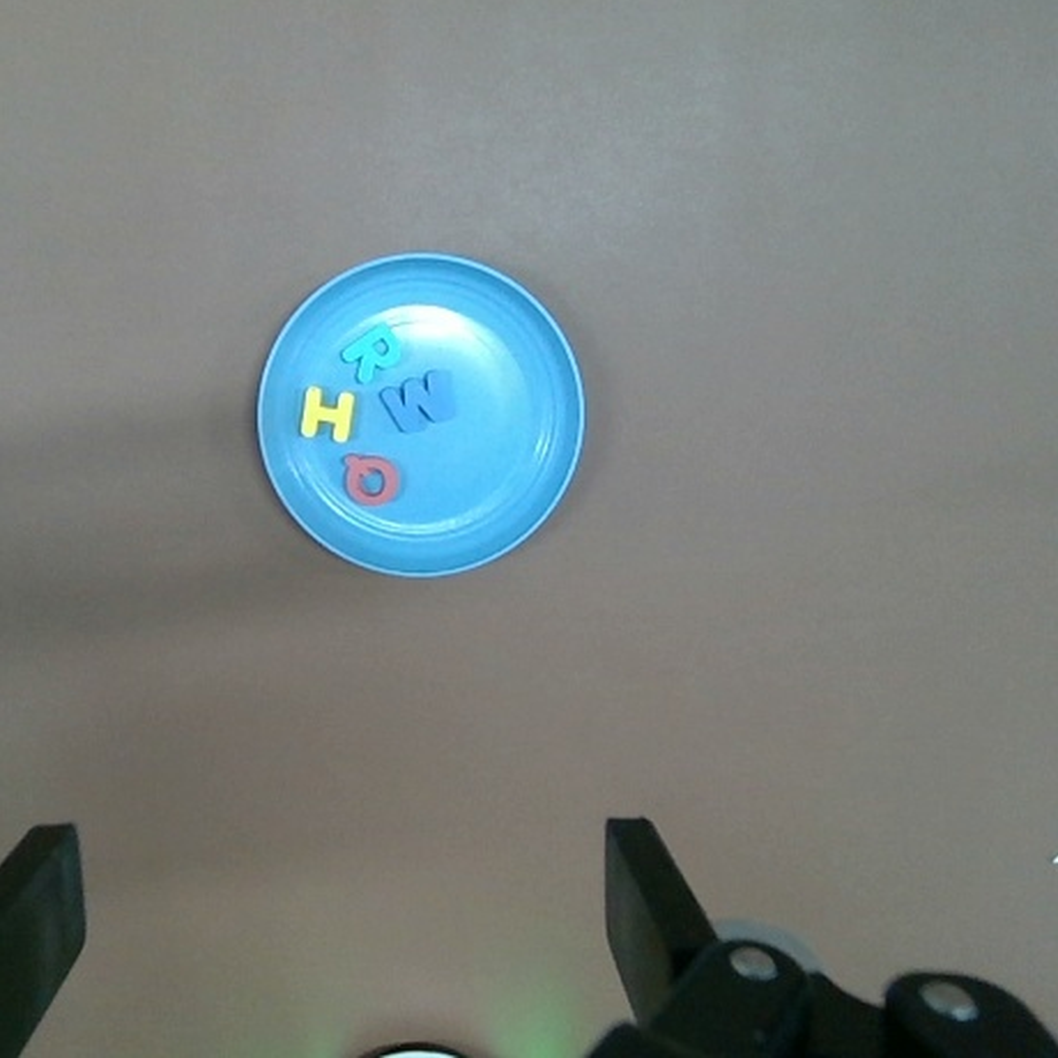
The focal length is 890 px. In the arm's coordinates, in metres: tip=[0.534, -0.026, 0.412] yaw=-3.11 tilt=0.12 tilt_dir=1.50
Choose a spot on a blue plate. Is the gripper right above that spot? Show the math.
Blue plate: pixel (491, 435)
Going straight down, the gripper lands at: (389, 451)
Error right in the image ≈ 0.064 m
Error up in the image ≈ 0.008 m
Image right, in the arm's axes = (cos(yaw), sin(yaw)) = (cos(-3.11), sin(-3.11)) = (-1.000, -0.032)
Image up, in the arm's axes = (-sin(yaw), cos(yaw)) = (0.032, -1.000)
Move = error right × image right + error up × image up = 0.064 × (-1.000, -0.032) + 0.008 × (0.032, -1.000) = (-0.064, -0.010) m
Target = tip + move = (0.534, -0.026) + (-0.064, -0.010) = (0.470, -0.036) m
Length of the move = √((-0.064)² + (-0.010)²) = 0.065 m
Lined up (within 0.02 m)? 0.065 ≥ 0.02, so no
